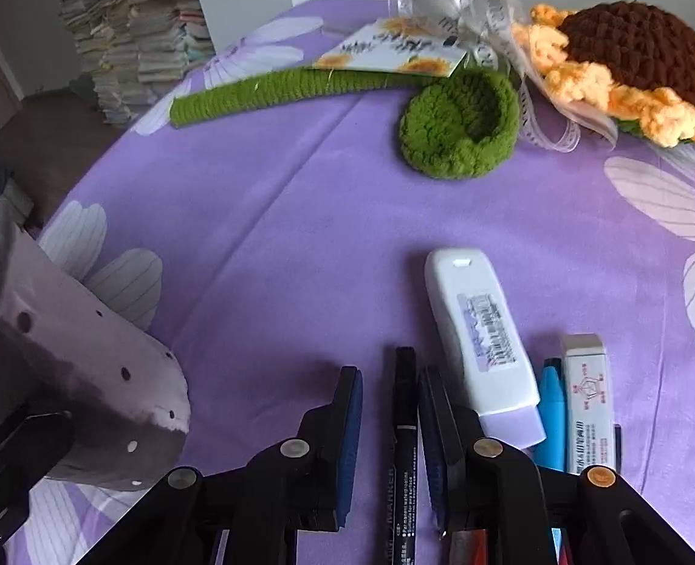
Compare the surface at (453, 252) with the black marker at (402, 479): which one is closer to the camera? The black marker at (402, 479).
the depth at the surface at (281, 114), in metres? About 0.226 metres.
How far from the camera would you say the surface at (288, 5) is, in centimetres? About 52.0 centimetres.
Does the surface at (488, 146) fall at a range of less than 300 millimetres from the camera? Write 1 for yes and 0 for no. 1
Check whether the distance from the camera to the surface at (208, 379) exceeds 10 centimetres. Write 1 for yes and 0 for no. 1
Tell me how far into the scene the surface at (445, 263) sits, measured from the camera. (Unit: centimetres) About 13.4 centimetres.
